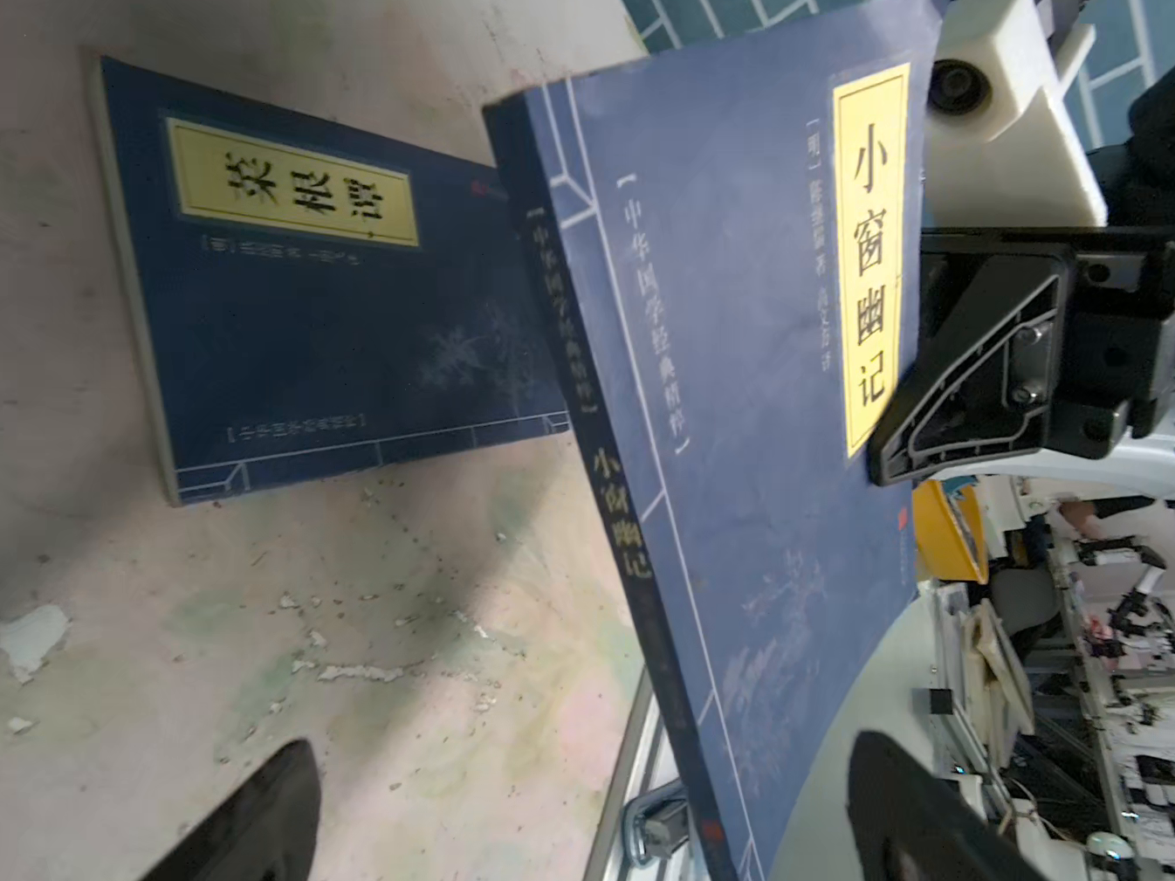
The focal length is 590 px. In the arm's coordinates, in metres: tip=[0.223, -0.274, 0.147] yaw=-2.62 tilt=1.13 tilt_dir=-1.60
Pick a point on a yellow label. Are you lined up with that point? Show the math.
Yellow label: at (246, 182)
Going straight down, the gripper lands at: (233, 740)
Offset right in the image ≈ -0.038 m (measured in the arm's xy plane; from this camera angle, the point appears right of the landing spot)
Offset up in the image ≈ 0.168 m
Image right, in the arm's axes = (cos(yaw), sin(yaw)) = (cos(-2.62), sin(-2.62)) = (-0.867, -0.498)
Image up, in the arm's axes = (-sin(yaw), cos(yaw)) = (0.498, -0.867)
Move = offset right × image right + offset up × image up = -0.038 × (-0.867, -0.498) + 0.168 × (0.498, -0.867) = (0.117, -0.127) m
New position = tip + move = (0.223, -0.274) + (0.117, -0.127) = (0.340, -0.401) m
Distance to move = √(0.117² + (-0.127)²) = 0.173 m
Lined up (within 0.02 m)? 0.173 ≥ 0.02, so no
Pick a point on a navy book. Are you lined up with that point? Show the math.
Navy book: at (321, 258)
Going straight down, the gripper lands at: (233, 740)
Offset right in the image ≈ -0.008 m (measured in the arm's xy plane; from this camera angle, the point appears right of the landing spot)
Offset up in the image ≈ 0.155 m
Image right, in the arm's axes = (cos(yaw), sin(yaw)) = (cos(-2.62), sin(-2.62)) = (-0.867, -0.498)
Image up, in the arm's axes = (-sin(yaw), cos(yaw)) = (0.498, -0.867)
Move = offset right × image right + offset up × image up = -0.008 × (-0.867, -0.498) + 0.155 × (0.498, -0.867) = (0.084, -0.130) m
New position = tip + move = (0.223, -0.274) + (0.084, -0.130) = (0.307, -0.404) m
Distance to move = √(0.084² + (-0.130)²) = 0.155 m
Lined up (within 0.02 m)? 0.155 ≥ 0.02, so no
